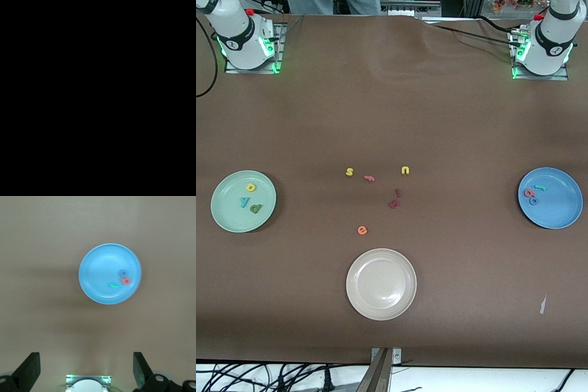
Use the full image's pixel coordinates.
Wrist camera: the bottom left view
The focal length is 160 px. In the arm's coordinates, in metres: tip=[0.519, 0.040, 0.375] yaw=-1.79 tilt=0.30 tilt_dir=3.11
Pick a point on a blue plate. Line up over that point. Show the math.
Blue plate: at (96, 271)
Where the gripper would land: (86, 272)
Offset right in the picture ~ 0.030 m
Offset up in the picture ~ -0.002 m
Picture right, in the arm's axes = (cos(yaw), sin(yaw)) = (cos(-1.79), sin(-1.79)) = (-0.217, -0.976)
Picture up, in the arm's axes = (-sin(yaw), cos(yaw)) = (0.976, -0.217)
Move = offset right * picture right + offset up * picture up = 0.030 * (-0.217, -0.976) + (-0.002) * (0.976, -0.217) = (-0.008, -0.029) m
Target = tip + move = (0.519, 0.040) + (-0.008, -0.029) = (0.511, 0.011) m
Length of the move = sqrt((-0.008)**2 + (-0.029)**2) = 0.030 m
Lined up to begin with (within 0.02 m)? 0.030 >= 0.02, so no
